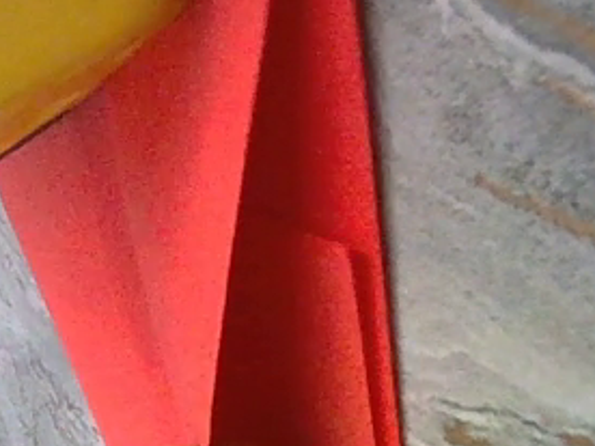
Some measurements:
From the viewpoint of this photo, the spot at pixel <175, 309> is 10 centimeters away.
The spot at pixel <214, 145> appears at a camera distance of 8 centimeters.
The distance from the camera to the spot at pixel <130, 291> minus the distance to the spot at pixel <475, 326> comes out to 4 centimeters.
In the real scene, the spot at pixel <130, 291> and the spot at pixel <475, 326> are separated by 6 centimeters, point to point.
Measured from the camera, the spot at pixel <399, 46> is 7 centimeters away.
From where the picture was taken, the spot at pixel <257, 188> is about 8 centimeters away.
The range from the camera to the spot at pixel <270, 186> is 8 centimeters.
